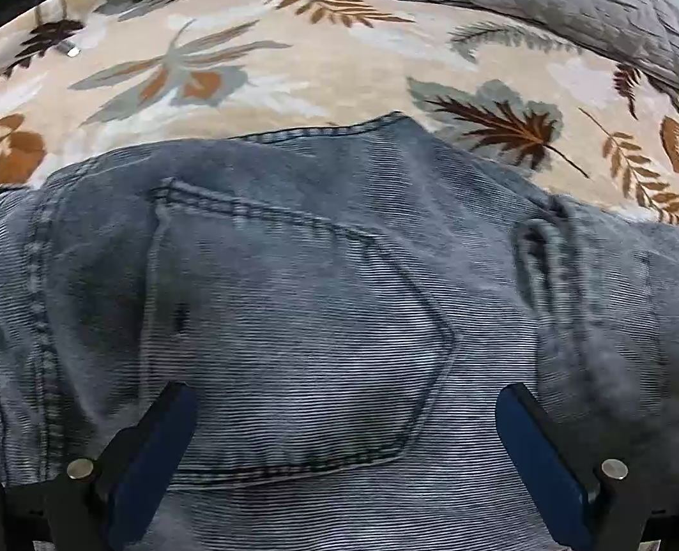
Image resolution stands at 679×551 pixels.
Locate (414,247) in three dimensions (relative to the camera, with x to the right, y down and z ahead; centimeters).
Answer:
(3.6, -1.3, 18.6)

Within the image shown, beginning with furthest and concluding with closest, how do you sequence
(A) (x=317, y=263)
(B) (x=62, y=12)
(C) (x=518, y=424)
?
1. (B) (x=62, y=12)
2. (A) (x=317, y=263)
3. (C) (x=518, y=424)

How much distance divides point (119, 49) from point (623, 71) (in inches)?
23.37

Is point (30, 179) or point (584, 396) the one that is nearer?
point (584, 396)

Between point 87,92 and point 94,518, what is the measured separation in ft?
0.987

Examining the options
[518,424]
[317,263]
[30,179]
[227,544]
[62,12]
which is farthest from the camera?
[62,12]

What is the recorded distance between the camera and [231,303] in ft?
0.447

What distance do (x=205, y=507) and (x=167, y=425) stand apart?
0.054m

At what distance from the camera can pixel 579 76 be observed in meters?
0.343

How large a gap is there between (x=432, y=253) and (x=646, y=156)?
326mm

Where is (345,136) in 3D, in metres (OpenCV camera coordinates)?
(0.003, -0.076, 0.205)

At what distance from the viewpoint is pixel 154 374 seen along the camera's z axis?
0.379 feet

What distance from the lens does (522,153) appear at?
0.859ft

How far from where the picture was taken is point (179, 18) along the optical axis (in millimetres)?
289

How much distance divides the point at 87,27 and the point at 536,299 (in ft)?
1.502

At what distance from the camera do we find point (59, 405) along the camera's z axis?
0.114 m

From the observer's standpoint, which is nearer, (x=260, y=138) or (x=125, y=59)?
(x=260, y=138)

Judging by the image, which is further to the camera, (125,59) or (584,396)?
(125,59)

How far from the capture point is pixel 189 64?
0.254 meters

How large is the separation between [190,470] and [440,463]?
0.098m

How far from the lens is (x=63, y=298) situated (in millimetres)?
114

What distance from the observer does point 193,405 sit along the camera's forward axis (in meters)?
0.104

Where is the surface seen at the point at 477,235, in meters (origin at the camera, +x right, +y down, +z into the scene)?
(0.074, -0.022, 0.202)
